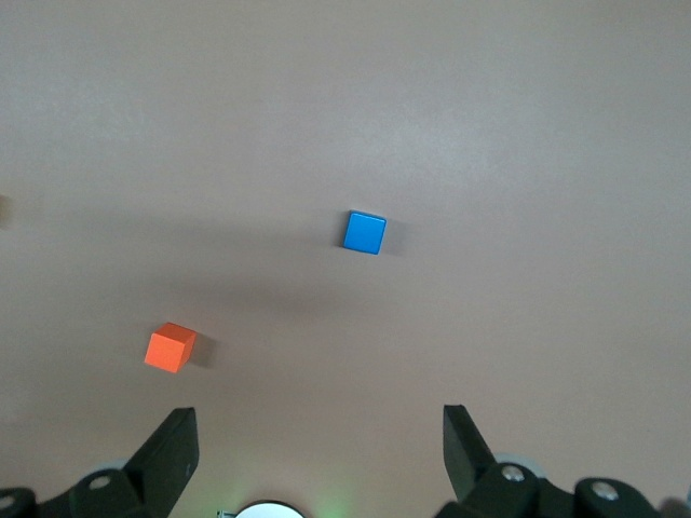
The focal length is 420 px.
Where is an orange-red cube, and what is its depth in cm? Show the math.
Location: (171, 344)
Opposite edges: (163, 369), (177, 325)
Size in pixels = sqrt((177 - 163)^2 + (369 - 325)^2) = 46 px
Real size ≈ 6.7 cm
Depth = focal length * real size / size in pixels = 420 * 6.7 / 46 = 61.2 cm
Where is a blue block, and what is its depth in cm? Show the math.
Location: (365, 227)
Opposite edges: (360, 250), (369, 215)
Size in pixels = sqrt((369 - 360)^2 + (250 - 215)^2) = 36 px
Real size ≈ 5.0 cm
Depth = focal length * real size / size in pixels = 420 * 5.0 / 36 = 58.3 cm
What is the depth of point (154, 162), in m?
0.60
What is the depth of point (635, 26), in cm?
55.4
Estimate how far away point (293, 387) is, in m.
0.67
